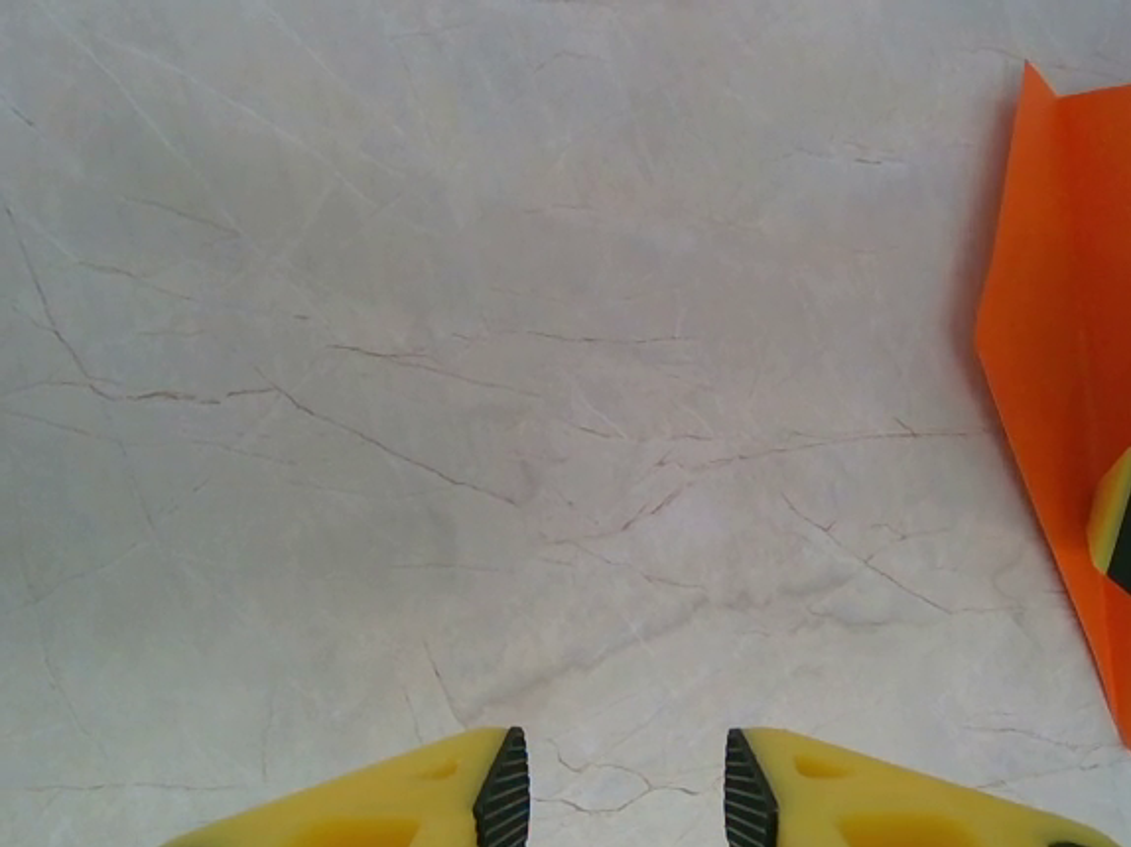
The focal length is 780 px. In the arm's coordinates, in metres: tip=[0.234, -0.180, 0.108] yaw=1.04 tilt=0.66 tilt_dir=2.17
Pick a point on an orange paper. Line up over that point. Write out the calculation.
Orange paper: at (1118, 325)
Spot straight below the gripper: (496, 678)
Gap right in the image ≈ 0.181 m
Gap up in the image ≈ 0.097 m
Image right, in the arm's axes = (cos(yaw), sin(yaw)) = (cos(1.04), sin(1.04)) = (0.506, 0.862)
Image up, in the arm's axes = (-sin(yaw), cos(yaw)) = (-0.862, 0.506)
Move = gap right × image right + gap up × image up = 0.181 × (0.506, 0.862) + 0.097 × (-0.862, 0.506) = (0.008, 0.205) m
New position = tip + move = (0.234, -0.180) + (0.008, 0.205) = (0.242, 0.025) m
Distance to move = √(0.008² + 0.205²) = 0.205 m
Lined up before moving (within 0.02 m)? 0.205 ≥ 0.02, so no
